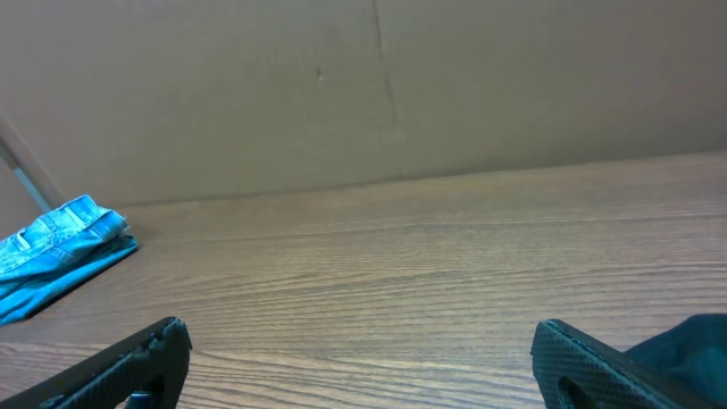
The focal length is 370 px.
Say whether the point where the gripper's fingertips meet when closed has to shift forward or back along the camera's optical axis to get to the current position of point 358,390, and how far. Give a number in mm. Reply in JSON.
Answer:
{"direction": "forward", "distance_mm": 196}

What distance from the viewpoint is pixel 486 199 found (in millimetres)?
517

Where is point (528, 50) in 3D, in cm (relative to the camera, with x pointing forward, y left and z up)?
(49.3, -22.7, 20.5)

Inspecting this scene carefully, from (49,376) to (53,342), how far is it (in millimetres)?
66

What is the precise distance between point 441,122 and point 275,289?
1.140 feet

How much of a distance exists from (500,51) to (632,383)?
520 mm

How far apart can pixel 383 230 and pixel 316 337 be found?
0.192m

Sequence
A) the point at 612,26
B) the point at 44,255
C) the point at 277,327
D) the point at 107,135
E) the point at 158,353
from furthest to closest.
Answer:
1. the point at 107,135
2. the point at 44,255
3. the point at 612,26
4. the point at 277,327
5. the point at 158,353

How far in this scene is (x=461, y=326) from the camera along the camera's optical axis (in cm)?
32.5

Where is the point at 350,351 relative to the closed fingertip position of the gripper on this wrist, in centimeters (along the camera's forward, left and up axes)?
(23.1, 0.8, -9.7)

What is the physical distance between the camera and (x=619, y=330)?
288 millimetres

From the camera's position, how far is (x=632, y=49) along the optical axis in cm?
47.1

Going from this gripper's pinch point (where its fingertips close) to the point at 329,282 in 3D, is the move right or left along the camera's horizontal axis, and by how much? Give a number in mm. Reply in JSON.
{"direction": "left", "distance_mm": 34}

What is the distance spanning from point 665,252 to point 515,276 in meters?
0.142

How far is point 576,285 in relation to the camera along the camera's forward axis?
0.338 m

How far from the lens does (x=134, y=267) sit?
1.824 feet

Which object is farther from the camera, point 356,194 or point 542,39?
point 356,194

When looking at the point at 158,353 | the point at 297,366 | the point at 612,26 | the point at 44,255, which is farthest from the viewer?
the point at 44,255

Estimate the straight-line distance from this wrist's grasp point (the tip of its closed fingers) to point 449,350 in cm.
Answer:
24.0

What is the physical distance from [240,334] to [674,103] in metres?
0.621

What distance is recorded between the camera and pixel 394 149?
61.0 cm

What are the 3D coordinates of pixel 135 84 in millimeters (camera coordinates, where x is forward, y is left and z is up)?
(647, 397, 209)

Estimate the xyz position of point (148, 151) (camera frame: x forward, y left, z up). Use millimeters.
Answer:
(725, 420, 101)

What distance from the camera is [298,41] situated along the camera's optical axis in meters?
0.544

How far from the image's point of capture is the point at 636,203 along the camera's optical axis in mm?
432

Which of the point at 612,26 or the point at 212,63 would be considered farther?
the point at 212,63

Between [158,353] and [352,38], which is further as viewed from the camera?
[352,38]
